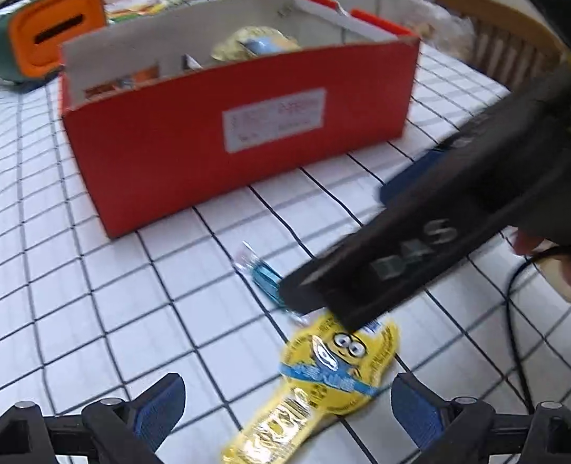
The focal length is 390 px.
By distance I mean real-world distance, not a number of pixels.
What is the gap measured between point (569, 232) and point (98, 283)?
268 millimetres

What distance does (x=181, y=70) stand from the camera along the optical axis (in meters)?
0.418

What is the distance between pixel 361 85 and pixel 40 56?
1.697 feet

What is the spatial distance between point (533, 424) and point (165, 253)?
9.56 inches

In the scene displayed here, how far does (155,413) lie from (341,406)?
0.347 feet

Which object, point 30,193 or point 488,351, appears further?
point 30,193

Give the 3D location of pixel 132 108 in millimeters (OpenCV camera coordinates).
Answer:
(-91, -76, 218)

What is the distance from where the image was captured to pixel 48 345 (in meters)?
0.214

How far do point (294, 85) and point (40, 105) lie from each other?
1.363 ft

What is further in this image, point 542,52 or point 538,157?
point 542,52

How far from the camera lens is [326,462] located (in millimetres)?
169

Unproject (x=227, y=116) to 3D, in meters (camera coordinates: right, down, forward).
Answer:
(-0.039, -0.078, 0.256)

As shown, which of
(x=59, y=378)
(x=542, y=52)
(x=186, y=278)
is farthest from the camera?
(x=542, y=52)

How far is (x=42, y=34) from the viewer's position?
0.480 meters

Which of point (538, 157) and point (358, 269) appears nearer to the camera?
point (538, 157)

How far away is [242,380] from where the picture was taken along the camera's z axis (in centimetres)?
20.1

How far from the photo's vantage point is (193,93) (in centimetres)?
23.1

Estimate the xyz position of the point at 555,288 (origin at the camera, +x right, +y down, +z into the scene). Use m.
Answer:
(0.200, 0.035, 0.241)

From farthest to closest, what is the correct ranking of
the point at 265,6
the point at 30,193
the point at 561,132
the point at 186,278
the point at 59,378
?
the point at 265,6, the point at 30,193, the point at 186,278, the point at 59,378, the point at 561,132

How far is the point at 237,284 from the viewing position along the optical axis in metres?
0.246

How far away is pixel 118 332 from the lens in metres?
0.221

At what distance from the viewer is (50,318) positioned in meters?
0.228

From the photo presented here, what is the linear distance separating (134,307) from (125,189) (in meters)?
0.081
